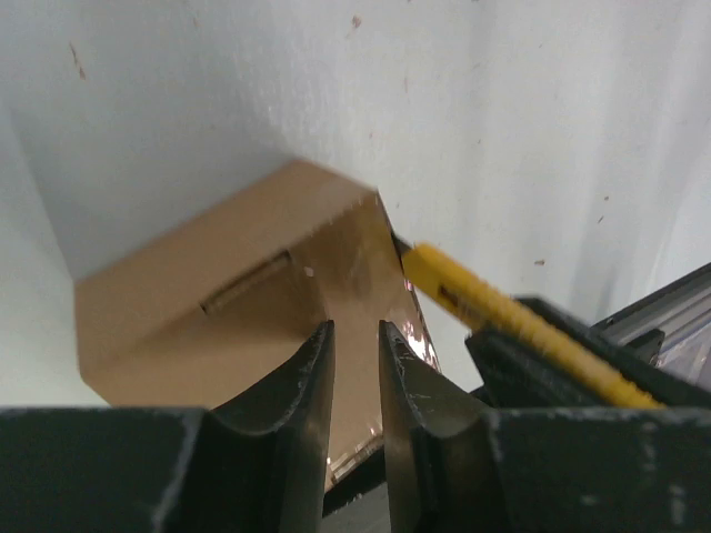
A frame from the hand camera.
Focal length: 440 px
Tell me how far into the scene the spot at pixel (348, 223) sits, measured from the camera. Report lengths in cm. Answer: 14 centimetres or so.
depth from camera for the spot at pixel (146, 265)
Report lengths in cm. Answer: I'd estimate 16 centimetres.
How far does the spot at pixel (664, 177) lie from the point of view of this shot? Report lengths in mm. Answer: Approximately 374 millimetres.
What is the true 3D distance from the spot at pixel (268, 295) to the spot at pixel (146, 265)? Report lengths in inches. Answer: Around 2 inches.
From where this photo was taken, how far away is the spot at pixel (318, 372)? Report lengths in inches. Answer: That's 4 inches.
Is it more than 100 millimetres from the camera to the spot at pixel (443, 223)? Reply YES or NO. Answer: YES
